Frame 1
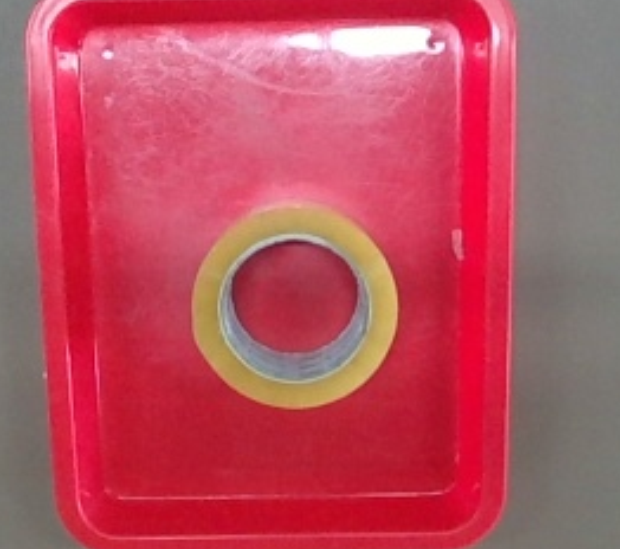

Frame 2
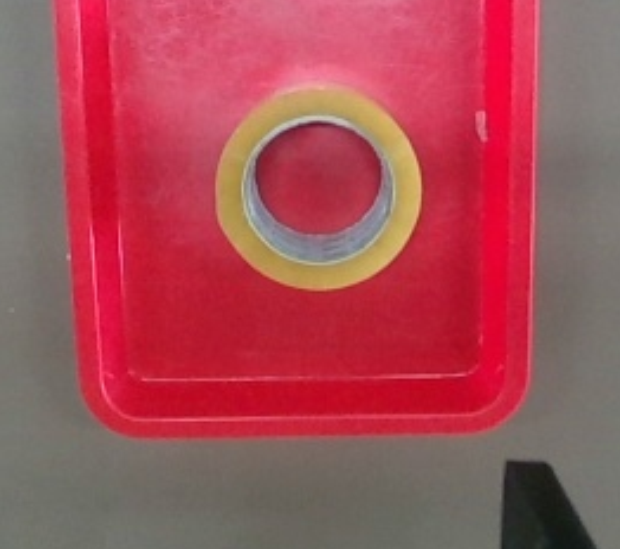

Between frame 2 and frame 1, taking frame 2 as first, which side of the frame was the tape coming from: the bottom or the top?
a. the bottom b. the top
b
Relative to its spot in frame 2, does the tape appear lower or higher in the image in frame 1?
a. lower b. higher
a
